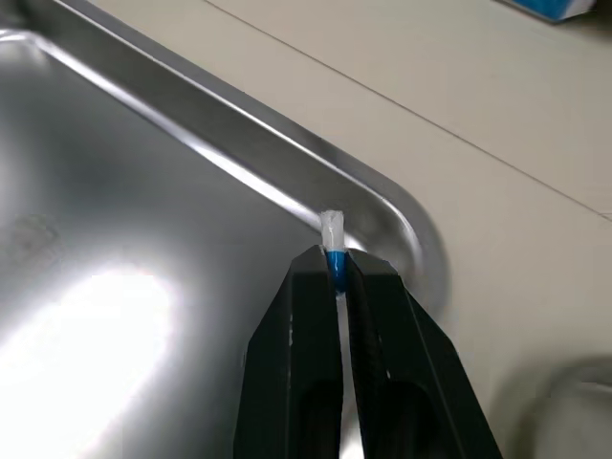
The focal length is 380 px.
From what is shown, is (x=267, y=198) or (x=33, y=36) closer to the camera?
(x=267, y=198)

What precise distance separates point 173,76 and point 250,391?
182mm

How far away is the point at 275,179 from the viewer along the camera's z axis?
189 mm

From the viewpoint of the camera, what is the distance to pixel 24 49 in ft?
0.763

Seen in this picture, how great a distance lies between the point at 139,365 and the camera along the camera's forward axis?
0.138 meters

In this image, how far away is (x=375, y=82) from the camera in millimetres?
251

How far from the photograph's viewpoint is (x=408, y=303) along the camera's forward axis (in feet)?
0.234

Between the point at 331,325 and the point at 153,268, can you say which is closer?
the point at 331,325

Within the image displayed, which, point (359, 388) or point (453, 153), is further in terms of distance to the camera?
point (453, 153)

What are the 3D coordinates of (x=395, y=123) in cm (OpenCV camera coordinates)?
(5.6, -6.7, 23.0)

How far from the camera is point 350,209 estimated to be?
6.73 inches

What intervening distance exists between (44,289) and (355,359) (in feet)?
0.454

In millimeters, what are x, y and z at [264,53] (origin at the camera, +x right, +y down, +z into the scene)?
(-28, -122, 254)

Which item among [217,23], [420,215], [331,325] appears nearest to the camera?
[331,325]

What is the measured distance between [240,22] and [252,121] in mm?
141

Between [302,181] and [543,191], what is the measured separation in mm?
143

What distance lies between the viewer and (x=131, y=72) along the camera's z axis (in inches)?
8.31

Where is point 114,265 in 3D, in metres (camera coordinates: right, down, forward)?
(-0.083, 0.015, 0.162)

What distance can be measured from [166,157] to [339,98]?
0.372ft

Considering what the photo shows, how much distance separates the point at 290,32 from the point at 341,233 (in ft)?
0.738

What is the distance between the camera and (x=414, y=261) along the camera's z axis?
6.02 inches

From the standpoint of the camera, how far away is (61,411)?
0.124 metres

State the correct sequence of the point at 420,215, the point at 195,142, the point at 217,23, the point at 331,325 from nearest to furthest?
1. the point at 331,325
2. the point at 420,215
3. the point at 195,142
4. the point at 217,23
